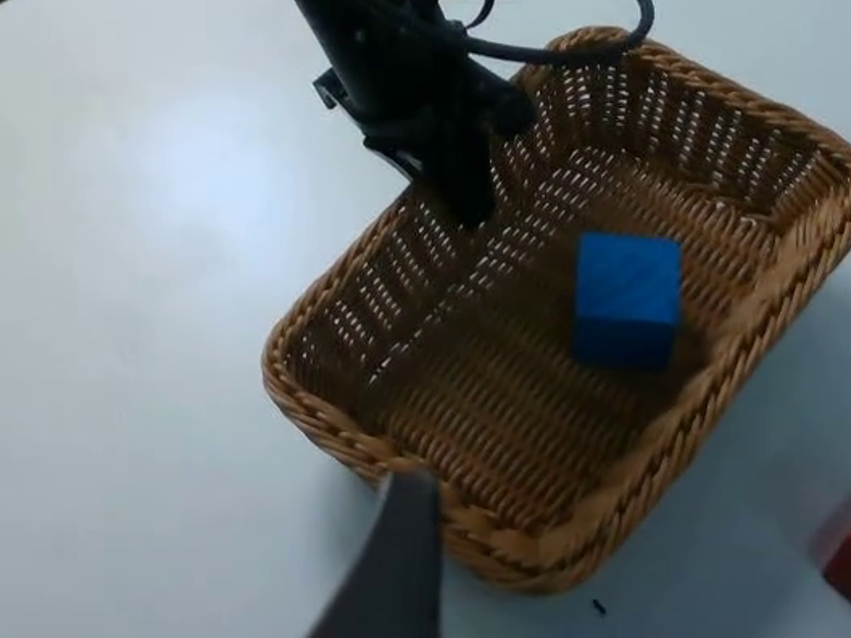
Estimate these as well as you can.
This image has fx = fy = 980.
> Does the blue cube fit in 2.5in of space side to side?
Yep.
> How long would a straight line from the blue cube at (629,274) to the basket at (421,355) be? Tell me briefly.
Estimated: 4.9in.
> how big is the blue cube lengthwise
Tell me briefly.
I'd put the blue cube at 2.8in.
> From where this photo was taken, how far away is the basket? Tell me briefly.
Roughly 21.8in.
> If I'm looking through this camera, how far away is the blue cube? Tell me briefly.
Approximately 19.7in.
